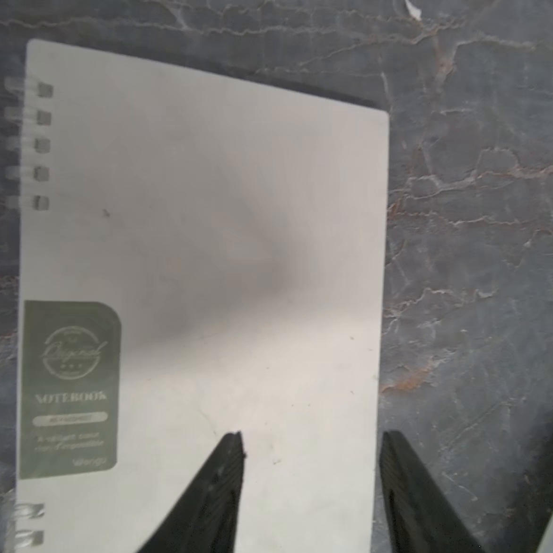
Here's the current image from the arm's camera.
wondering how long the grey-green label at <70, 339> is 6.7 centimeters
What is the distance between the camera and the grey-green label at <70, 339>? 12.8 centimeters
